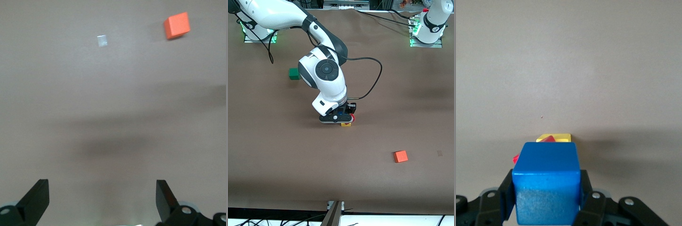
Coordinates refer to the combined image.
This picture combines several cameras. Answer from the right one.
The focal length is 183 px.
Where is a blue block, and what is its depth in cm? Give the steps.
Position in the image: (546, 181)
Endpoints: (513, 183), (580, 183)
Size in the image = 580 - 513 = 67 px
Physical size ≈ 4.8 cm
Depth = focal length * physical size / size in the image = 183 * 4.8 / 67 = 13.1 cm
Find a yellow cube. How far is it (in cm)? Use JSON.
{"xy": [563, 137], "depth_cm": 28.9}
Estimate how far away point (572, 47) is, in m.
0.305
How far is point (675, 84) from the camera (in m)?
0.292
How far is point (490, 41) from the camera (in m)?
0.320
